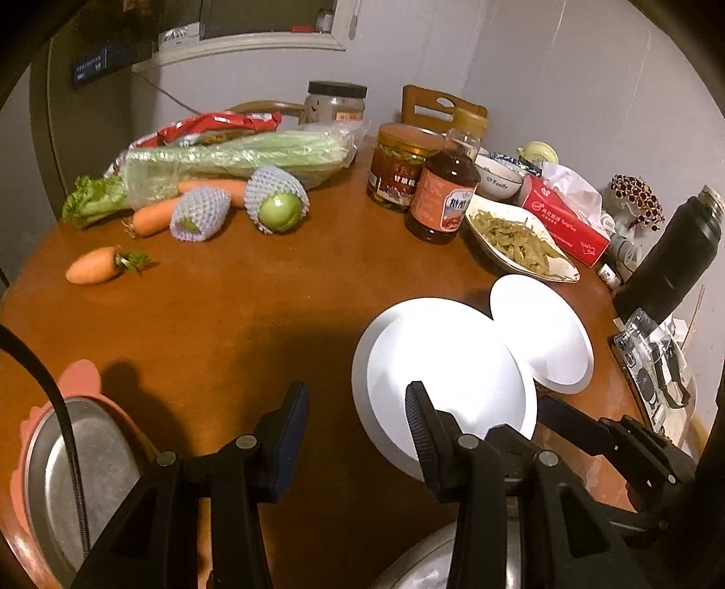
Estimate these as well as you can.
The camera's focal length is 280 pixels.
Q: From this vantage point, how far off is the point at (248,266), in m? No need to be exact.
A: 0.23 meters.
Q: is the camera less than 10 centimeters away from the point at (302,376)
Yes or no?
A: No.
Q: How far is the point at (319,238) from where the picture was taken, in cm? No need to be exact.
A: 27 centimeters.
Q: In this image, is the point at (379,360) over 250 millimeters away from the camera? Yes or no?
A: No.
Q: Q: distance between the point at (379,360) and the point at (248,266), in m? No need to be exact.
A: 0.15 meters.
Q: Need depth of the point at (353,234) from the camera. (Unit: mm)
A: 283 millimeters.
